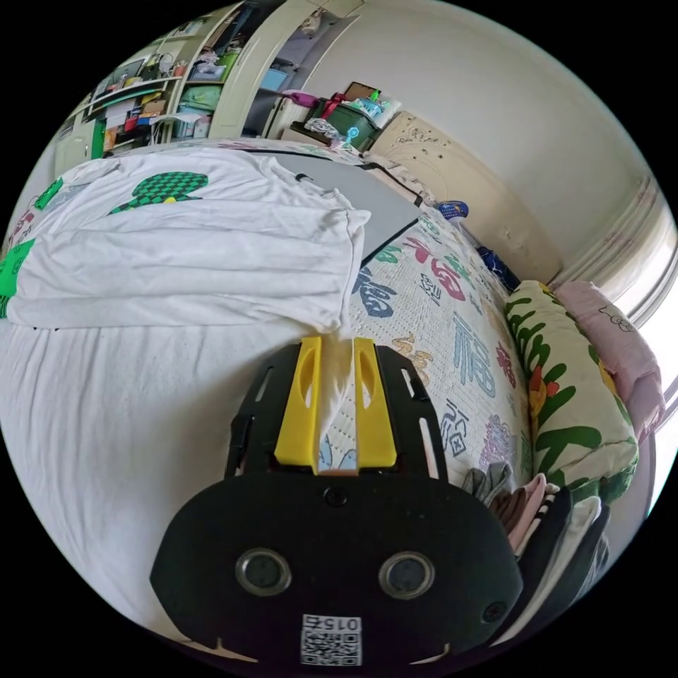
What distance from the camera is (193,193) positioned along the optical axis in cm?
36.1

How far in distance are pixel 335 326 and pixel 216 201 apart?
0.431 m

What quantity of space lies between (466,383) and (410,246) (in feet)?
1.991

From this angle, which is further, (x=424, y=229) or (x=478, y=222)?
(x=478, y=222)

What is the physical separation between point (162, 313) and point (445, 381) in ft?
1.908

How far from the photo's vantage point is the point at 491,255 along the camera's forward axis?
6.651 ft

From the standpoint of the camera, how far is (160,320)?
8.53 inches

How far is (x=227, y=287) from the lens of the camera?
29.2 centimetres

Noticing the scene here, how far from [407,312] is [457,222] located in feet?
9.992

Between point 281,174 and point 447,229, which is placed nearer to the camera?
point 281,174

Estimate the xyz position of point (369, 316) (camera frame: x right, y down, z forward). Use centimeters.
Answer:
(7.2, -6.1, 42.7)

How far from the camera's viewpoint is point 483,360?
0.613 m

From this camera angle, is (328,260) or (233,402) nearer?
(233,402)

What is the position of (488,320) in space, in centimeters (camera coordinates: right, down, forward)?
(82.3, -12.6, 89.1)

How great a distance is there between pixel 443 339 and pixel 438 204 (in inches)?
122.52

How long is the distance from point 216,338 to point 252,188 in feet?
1.729

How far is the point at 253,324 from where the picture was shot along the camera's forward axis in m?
0.288

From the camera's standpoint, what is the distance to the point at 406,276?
0.603 metres

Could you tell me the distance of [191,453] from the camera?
0.178m

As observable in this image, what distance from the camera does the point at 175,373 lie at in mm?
205

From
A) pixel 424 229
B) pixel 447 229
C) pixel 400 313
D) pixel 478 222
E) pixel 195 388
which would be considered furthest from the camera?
pixel 478 222

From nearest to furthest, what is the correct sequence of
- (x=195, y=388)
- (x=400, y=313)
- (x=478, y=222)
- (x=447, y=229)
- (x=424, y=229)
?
(x=195, y=388) → (x=400, y=313) → (x=424, y=229) → (x=447, y=229) → (x=478, y=222)

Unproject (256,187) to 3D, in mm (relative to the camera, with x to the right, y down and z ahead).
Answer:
(-249, -488, 481)
